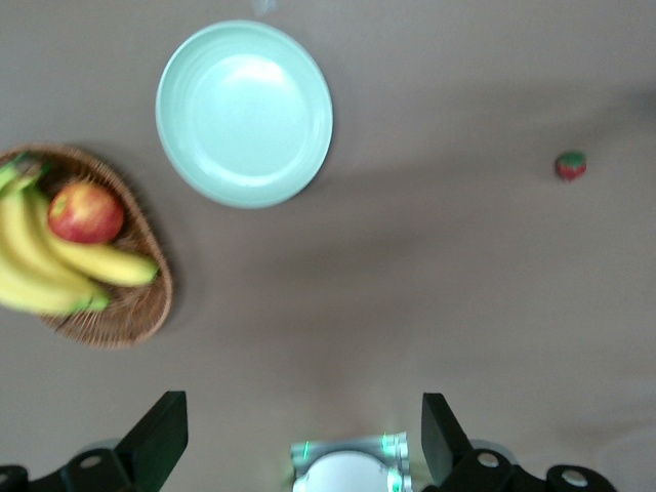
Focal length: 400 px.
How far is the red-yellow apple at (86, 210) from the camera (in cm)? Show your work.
Real span: about 6.9 cm
Opposite edges: (86, 181), (86, 242)
Span in the image = 242 - 181 = 61 px
Depth = focal length * real span / span in the image = 400 * 6.9 / 61 = 45.2 cm
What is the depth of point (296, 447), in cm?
65.6
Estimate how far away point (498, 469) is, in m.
0.10
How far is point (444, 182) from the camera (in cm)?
49.0
